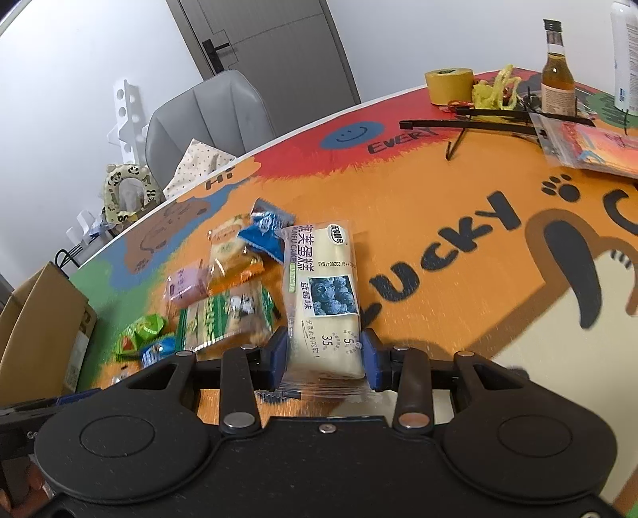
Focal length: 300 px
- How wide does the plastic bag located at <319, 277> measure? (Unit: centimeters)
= 3.5
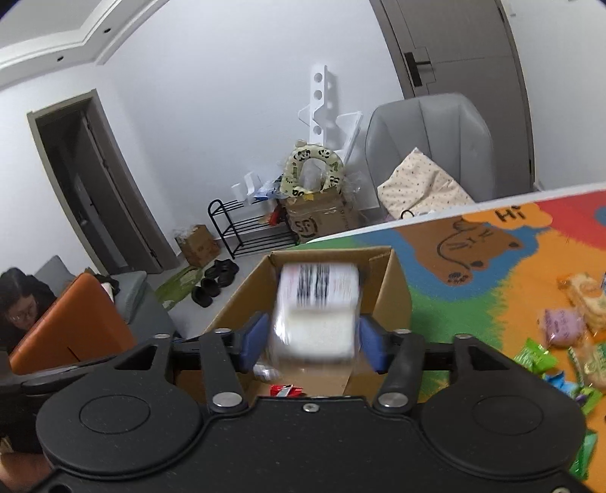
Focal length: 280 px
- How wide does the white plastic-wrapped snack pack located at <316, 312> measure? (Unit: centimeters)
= 4.3
